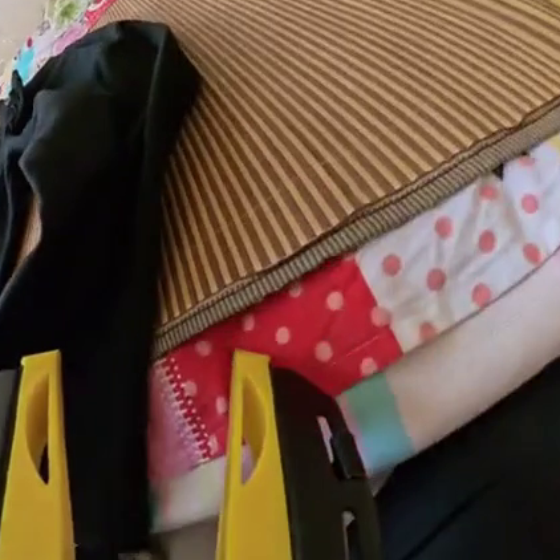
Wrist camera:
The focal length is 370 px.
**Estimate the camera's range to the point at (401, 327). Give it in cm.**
14.5 cm

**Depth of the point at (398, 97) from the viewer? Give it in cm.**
18.5 cm

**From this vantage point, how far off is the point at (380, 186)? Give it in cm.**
16.6 cm

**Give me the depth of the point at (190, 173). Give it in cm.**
22.5 cm

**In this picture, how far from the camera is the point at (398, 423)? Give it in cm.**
13.7 cm

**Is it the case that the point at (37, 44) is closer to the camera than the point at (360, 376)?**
no

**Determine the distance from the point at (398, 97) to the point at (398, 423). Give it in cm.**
15.3 cm

